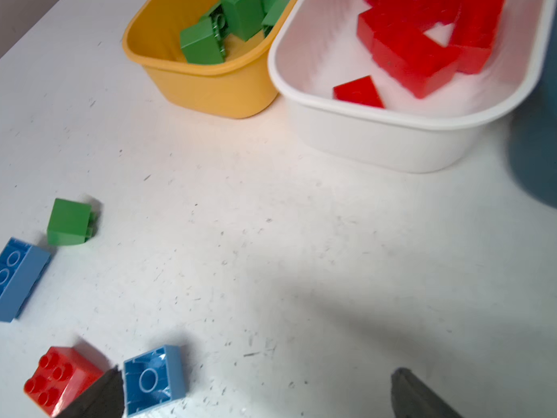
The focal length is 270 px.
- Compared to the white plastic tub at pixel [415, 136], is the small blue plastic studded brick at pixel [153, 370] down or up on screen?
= down
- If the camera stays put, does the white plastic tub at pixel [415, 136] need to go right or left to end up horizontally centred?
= left
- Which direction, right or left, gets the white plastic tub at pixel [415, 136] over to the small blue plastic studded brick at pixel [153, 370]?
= left
